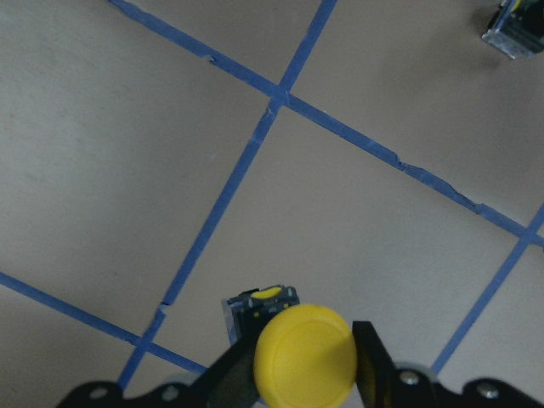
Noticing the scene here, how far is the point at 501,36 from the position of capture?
0.282 metres

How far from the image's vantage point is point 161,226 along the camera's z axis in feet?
1.057

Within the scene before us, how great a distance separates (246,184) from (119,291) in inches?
5.57

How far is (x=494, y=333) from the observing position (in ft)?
1.149

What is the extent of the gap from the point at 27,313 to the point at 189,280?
0.141 meters

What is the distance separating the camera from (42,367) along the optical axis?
34.5cm

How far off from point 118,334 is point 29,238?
10.9 centimetres

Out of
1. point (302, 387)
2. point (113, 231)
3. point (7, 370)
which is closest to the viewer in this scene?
point (302, 387)

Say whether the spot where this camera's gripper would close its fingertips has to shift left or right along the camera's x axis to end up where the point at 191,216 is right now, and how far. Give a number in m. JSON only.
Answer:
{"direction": "left", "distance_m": 0.078}

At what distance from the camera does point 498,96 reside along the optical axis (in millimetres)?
308

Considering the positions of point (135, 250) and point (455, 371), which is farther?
point (455, 371)

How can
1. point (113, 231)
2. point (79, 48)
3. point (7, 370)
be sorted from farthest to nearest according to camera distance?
point (7, 370), point (113, 231), point (79, 48)

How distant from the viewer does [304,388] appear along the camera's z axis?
0.133 meters

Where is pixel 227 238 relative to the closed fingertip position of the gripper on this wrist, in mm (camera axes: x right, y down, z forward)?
(-50, -29, 166)

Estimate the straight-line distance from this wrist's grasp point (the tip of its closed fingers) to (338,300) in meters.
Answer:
0.187

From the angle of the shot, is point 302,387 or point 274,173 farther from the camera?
point 274,173

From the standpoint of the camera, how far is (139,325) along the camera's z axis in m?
0.340

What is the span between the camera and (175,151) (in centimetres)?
31.0

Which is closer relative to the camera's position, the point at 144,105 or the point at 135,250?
the point at 144,105

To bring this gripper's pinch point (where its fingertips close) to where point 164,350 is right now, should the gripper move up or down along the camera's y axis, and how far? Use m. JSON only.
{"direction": "down", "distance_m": 0.070}

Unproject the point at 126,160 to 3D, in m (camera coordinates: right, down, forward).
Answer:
(-0.116, -0.034, 0.311)

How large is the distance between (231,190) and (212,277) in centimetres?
7.6

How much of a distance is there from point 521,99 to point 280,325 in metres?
0.285

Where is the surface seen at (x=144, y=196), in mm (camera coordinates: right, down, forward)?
(-103, -6, 317)

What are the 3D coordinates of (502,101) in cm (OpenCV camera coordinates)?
(17.9, -8.0, 30.9)

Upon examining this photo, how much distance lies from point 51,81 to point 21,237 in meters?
0.128

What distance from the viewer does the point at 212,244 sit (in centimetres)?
32.7
